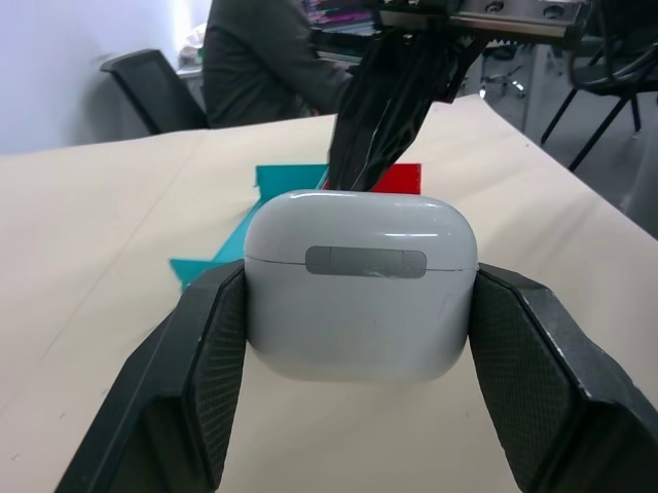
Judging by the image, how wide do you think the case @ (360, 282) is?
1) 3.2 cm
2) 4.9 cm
2)
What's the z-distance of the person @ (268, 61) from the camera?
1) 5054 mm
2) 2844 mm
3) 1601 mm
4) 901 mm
4)
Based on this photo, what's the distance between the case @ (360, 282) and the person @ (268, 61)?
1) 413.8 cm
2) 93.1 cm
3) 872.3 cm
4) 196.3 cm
2)
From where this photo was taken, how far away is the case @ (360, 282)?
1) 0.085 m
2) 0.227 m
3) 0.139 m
1)
